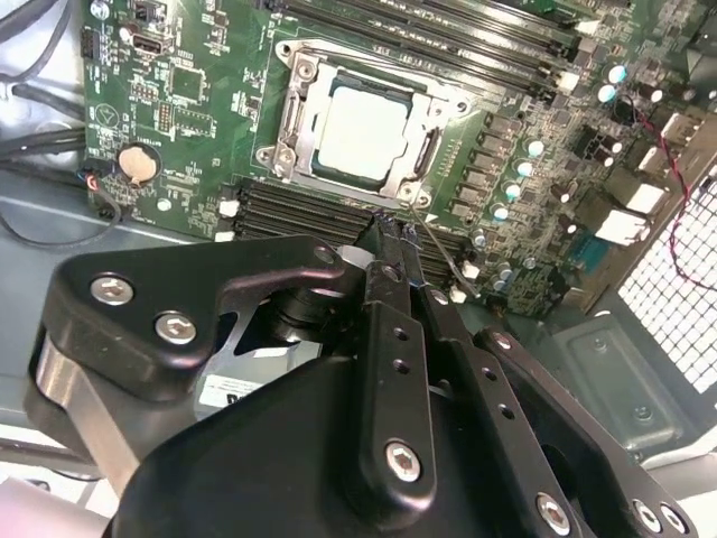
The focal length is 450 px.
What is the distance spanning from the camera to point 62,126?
252mm

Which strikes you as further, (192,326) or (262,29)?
(262,29)

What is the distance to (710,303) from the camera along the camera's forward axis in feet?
0.641

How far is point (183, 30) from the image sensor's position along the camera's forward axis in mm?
212

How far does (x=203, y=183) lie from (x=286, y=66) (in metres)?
0.082

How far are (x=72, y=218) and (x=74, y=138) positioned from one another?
4.5 cm

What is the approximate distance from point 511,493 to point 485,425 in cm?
1.3

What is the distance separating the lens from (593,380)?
0.223 meters

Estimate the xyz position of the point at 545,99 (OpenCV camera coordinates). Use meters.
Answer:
(0.093, -0.083, 0.217)

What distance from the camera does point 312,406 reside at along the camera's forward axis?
74 millimetres

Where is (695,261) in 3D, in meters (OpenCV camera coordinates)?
(0.160, -0.002, 0.208)

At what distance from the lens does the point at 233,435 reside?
0.205 ft

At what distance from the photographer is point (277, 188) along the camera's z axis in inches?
10.05

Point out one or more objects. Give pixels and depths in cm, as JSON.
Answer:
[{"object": "cpu cover", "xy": [294, 112], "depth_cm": 22.7}]

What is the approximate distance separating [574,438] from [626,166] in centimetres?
20.5

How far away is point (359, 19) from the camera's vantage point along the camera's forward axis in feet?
0.680

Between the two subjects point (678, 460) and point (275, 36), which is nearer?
point (678, 460)

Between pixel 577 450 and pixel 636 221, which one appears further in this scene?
pixel 636 221
